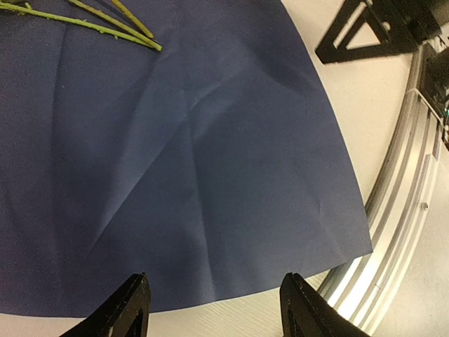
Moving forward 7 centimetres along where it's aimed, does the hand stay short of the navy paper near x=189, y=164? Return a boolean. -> true
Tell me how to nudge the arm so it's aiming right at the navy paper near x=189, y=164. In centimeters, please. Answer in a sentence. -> The lateral and vertical move bringing the gripper in line with the navy paper near x=189, y=164 is 2.4 centimetres left and 0.4 centimetres up.
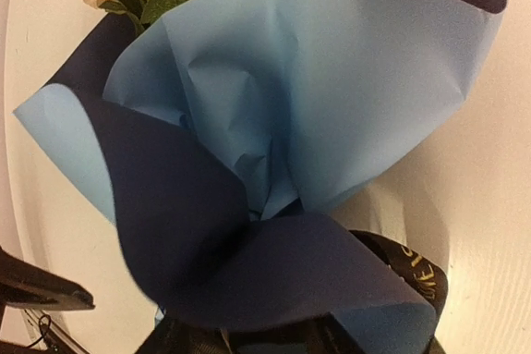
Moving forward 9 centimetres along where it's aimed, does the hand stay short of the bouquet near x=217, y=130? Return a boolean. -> false
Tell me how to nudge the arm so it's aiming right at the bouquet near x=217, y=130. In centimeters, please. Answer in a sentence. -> The lateral and vertical move bringing the gripper in line with the bouquet near x=217, y=130 is 1.4 centimetres left and 4.4 centimetres up.
